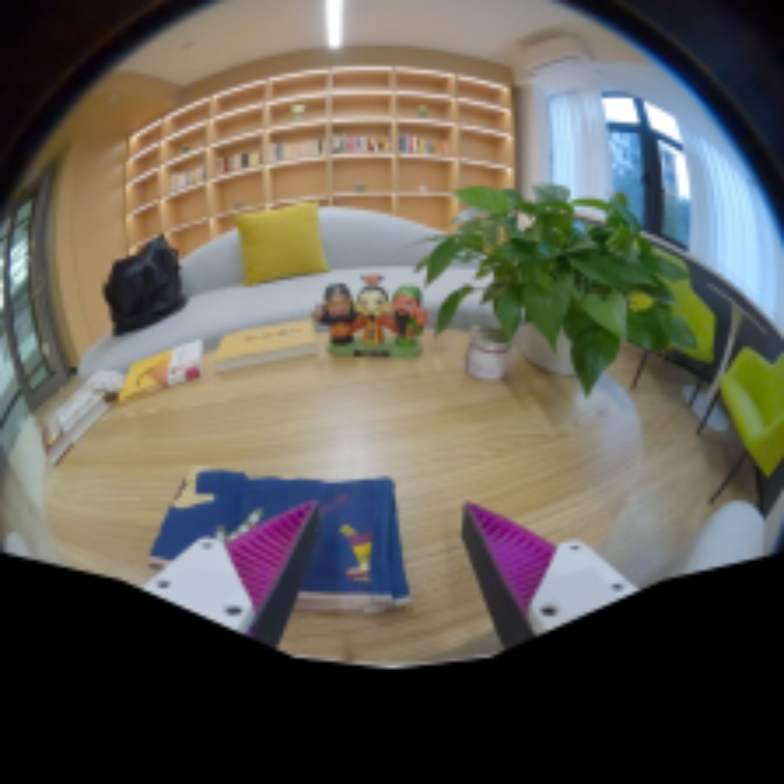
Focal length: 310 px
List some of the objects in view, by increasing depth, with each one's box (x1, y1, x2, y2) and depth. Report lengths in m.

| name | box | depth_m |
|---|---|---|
| folded blue cloth | [150, 469, 410, 612] | 0.232 |
| green potted plant | [416, 186, 696, 396] | 0.288 |
| glass candle jar | [466, 326, 511, 382] | 0.464 |
| yellow book | [119, 340, 203, 402] | 0.502 |
| yellow book | [214, 318, 315, 371] | 0.549 |
| colorful figurine set | [312, 273, 427, 357] | 0.551 |
| yellow pillow | [234, 203, 329, 287] | 1.196 |
| light gray sofa | [77, 206, 497, 378] | 1.373 |

